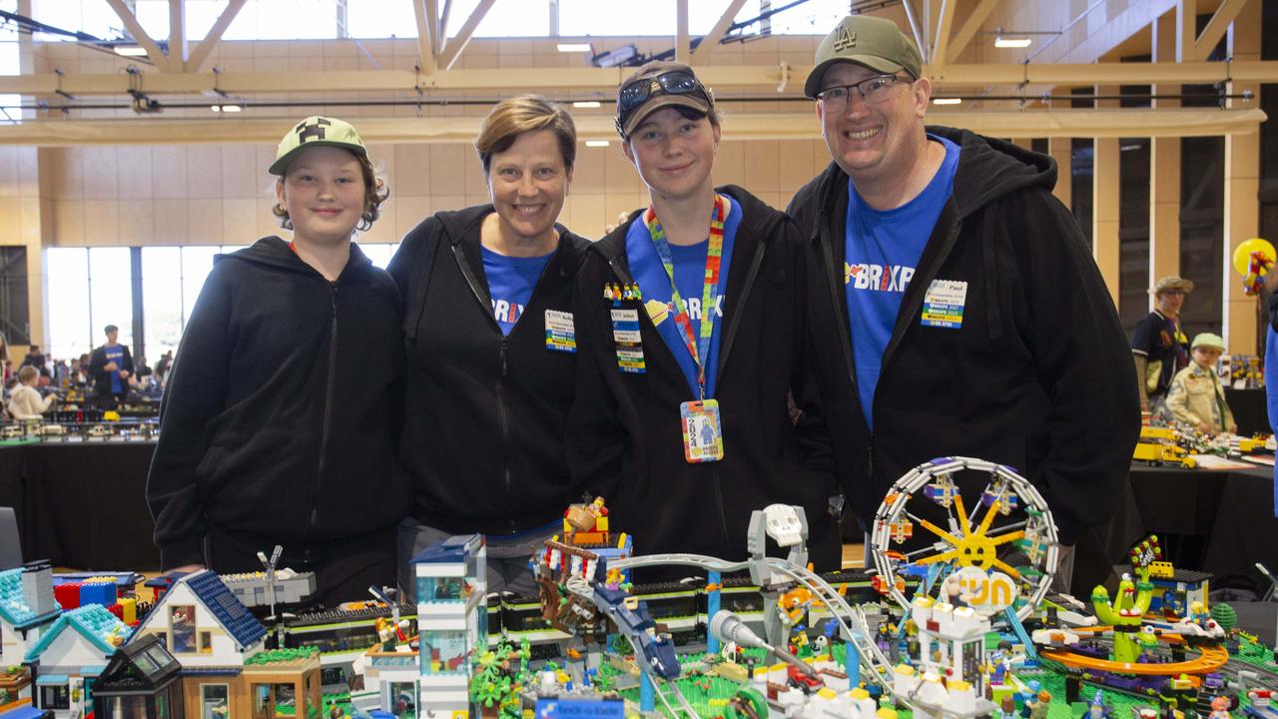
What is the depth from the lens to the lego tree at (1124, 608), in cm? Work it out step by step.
Edges: (1149, 537), (1126, 663)
True size parallel to the image plane: about 30.3 cm
Size in the image = sqrt((1149 - 1126)^2 + (663 - 537)^2) = 128 px
Focal length: about 930 px
Depth = focal length * true size / size in the image = 930 * 30.3 / 128 = 220.1 cm
